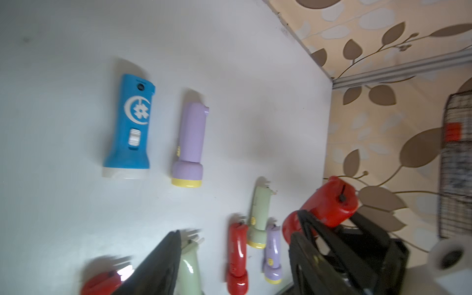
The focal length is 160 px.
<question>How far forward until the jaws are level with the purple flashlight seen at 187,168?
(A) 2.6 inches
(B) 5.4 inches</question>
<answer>(B)</answer>
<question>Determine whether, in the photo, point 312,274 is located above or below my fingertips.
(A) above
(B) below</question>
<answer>(B)</answer>
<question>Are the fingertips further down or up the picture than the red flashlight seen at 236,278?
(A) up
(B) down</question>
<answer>(A)</answer>
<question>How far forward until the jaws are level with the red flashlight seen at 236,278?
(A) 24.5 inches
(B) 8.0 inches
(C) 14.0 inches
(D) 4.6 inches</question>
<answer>(D)</answer>
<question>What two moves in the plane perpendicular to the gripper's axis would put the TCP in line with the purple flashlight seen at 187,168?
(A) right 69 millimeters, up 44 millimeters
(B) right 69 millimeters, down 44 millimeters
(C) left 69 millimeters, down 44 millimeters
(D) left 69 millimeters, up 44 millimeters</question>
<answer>(C)</answer>
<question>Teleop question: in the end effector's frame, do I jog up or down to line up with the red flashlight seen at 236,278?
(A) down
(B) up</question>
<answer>(A)</answer>
